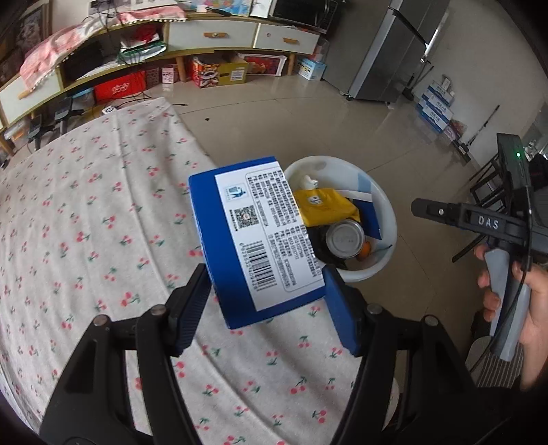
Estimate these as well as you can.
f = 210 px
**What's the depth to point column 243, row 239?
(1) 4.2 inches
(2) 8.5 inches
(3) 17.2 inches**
(1)

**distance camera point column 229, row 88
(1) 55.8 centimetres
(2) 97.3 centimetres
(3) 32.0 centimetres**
(2)

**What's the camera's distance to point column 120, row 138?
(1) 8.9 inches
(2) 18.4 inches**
(1)

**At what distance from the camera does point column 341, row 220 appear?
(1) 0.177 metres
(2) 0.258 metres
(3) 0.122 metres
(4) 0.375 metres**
(2)

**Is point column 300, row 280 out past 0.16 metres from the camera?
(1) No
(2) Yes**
(1)

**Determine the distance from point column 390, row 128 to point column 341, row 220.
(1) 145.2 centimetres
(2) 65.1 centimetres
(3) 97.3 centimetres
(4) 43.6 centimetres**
(1)

